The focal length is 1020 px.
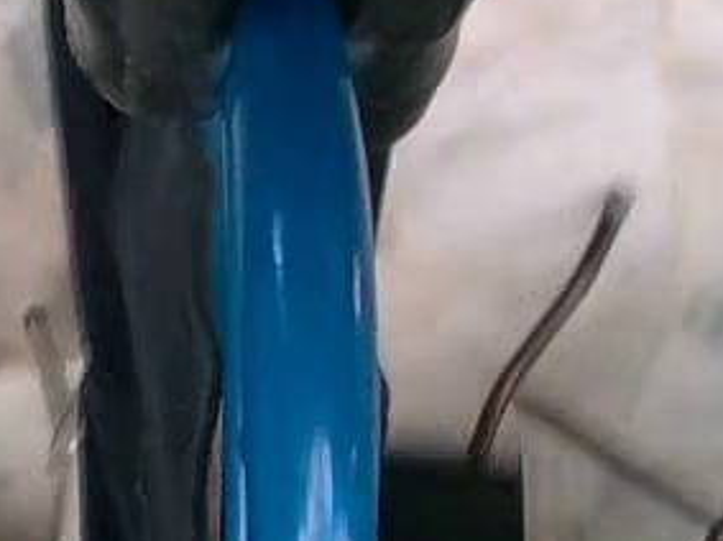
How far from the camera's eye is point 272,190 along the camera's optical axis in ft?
0.23

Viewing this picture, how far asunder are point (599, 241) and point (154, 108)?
104.5 centimetres

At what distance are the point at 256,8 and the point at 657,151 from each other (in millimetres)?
1043

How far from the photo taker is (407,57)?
80 mm

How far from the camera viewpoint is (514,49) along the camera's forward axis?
3.176 ft

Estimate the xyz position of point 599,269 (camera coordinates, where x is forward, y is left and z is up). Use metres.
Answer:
(1.092, -0.235, 0.004)

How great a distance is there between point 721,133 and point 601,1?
205 millimetres

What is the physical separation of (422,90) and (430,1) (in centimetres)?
1.4

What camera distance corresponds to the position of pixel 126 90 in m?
0.08

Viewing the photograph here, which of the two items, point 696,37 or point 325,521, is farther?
point 696,37

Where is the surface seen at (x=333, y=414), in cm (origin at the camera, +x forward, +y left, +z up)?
(7.0, 0.2, -1.0)

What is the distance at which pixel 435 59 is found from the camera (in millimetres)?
83

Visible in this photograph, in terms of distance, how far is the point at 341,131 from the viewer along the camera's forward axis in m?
0.07

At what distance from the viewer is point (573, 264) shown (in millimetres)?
1179

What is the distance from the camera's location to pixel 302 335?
0.07 m

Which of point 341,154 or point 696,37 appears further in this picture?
point 696,37

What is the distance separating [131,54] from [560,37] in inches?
36.60

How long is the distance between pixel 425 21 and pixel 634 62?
0.96 meters

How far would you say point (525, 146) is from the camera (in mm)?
1054

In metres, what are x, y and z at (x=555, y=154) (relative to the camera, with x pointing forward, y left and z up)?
(1.061, -0.189, 0.118)
